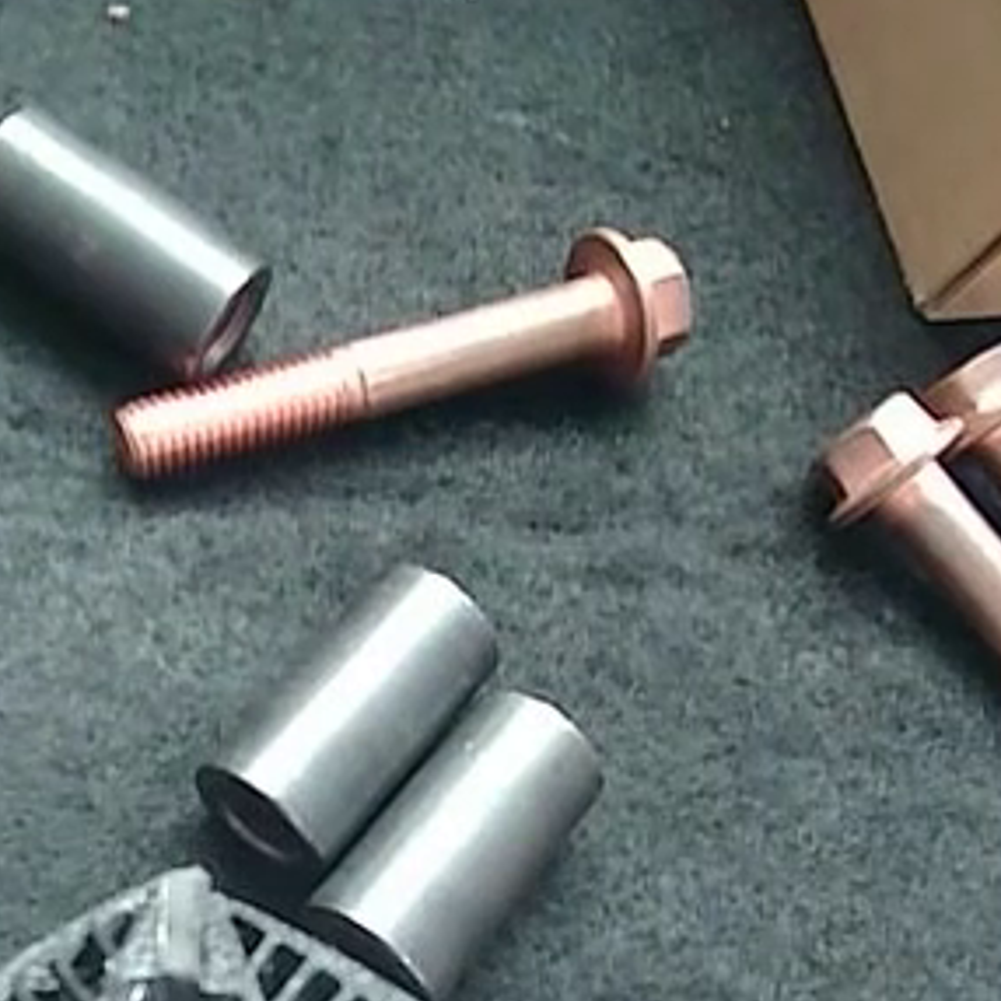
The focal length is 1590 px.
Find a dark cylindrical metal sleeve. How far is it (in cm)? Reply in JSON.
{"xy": [481, 820], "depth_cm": 17.2}
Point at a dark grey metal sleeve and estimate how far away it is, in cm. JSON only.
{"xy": [54, 204], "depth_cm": 18.2}
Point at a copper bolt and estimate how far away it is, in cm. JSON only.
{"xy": [621, 309], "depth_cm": 19.9}
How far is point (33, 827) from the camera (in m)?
0.168
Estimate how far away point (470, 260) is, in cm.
20.6
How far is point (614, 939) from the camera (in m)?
0.179
